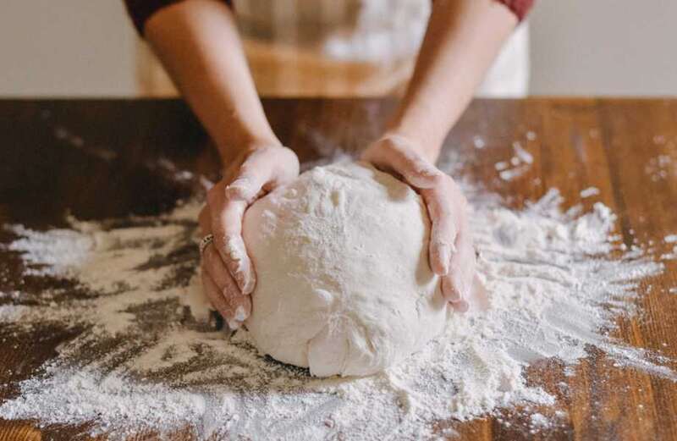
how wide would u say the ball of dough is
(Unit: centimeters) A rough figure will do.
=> 20
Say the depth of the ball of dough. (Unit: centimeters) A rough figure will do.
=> 120
